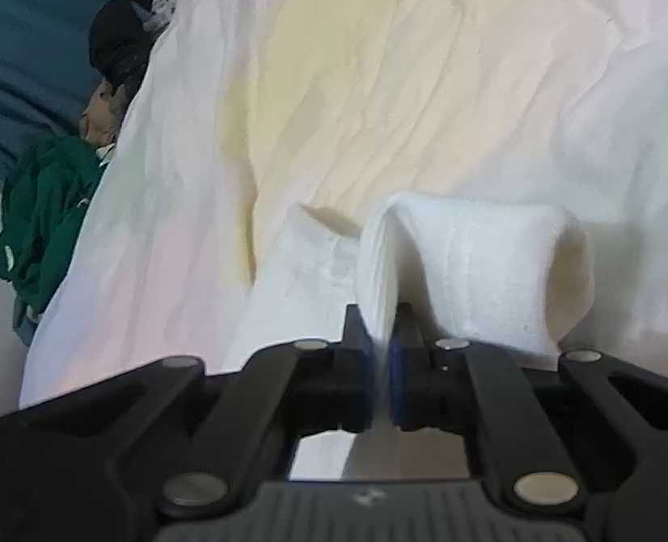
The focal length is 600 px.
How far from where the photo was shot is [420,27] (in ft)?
0.96

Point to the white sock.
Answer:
(484,271)

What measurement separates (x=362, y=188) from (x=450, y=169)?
0.181ft

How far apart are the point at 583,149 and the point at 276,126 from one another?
23.1 centimetres

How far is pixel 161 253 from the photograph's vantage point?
17.87 inches

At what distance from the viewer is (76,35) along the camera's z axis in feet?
5.02

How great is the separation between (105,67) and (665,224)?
1.38 m

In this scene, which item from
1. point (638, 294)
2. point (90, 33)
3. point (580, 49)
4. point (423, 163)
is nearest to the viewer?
point (638, 294)

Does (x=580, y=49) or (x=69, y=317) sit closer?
(x=580, y=49)

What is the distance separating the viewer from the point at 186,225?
0.44m

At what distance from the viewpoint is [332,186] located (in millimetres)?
309

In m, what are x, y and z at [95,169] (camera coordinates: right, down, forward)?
(-0.558, -0.222, 1.315)

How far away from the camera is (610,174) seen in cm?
18.2

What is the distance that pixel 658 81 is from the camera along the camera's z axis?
6.86 inches

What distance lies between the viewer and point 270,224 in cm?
35.3

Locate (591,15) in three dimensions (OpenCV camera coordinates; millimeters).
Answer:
(102, -98, 206)

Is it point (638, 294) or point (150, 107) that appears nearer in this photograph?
point (638, 294)
